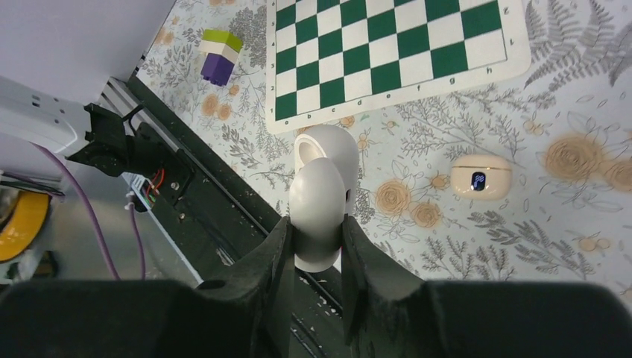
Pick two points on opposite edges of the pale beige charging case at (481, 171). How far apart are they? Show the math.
Physical size ~ 4.3 cm
Edge pixels: (480, 199), (482, 155)
Size in the image = sqrt((482 - 480)**2 + (199 - 155)**2) = 44 px
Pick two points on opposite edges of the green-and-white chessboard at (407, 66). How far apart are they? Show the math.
Physical size ~ 34.2 cm
Edge pixels: (267, 66), (528, 66)
Size in the image = 528 - 267 = 261 px
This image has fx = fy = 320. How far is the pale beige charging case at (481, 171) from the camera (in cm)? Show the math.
Distance from the camera = focal length * physical size / size in the image = 320 * 4.3 / 44 = 31.3 cm
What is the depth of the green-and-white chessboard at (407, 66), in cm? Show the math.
Distance from the camera = focal length * physical size / size in the image = 320 * 34.2 / 261 = 41.9 cm
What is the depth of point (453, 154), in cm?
34.5
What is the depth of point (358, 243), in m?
0.11
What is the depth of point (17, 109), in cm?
37.3
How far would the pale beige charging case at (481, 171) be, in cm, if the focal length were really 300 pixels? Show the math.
Distance from the camera = focal length * physical size / size in the image = 300 * 4.3 / 44 = 29.3 cm
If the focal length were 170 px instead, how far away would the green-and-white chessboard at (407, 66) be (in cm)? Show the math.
Distance from the camera = focal length * physical size / size in the image = 170 * 34.2 / 261 = 22.3 cm
